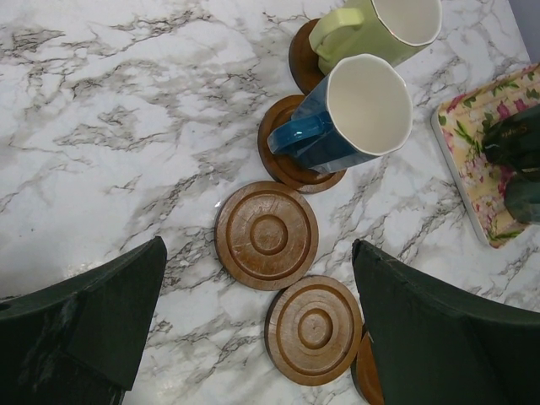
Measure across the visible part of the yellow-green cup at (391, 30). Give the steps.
Physical size ≈ 12.2 cm
Opposite edges: (308, 40), (440, 25)
Size in pixels = √((440 − 308)² + (40 − 25)²) = 133 px
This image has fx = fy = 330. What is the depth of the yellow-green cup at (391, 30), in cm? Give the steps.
Depth = focal length × physical size ÷ size in pixels = 330 × 12.2 ÷ 133 = 30.3 cm
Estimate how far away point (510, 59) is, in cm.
53.3
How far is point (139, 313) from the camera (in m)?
0.121
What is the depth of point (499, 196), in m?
0.477
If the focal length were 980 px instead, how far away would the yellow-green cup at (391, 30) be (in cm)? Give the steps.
Depth = focal length × physical size ÷ size in pixels = 980 × 12.2 ÷ 133 = 89.9 cm
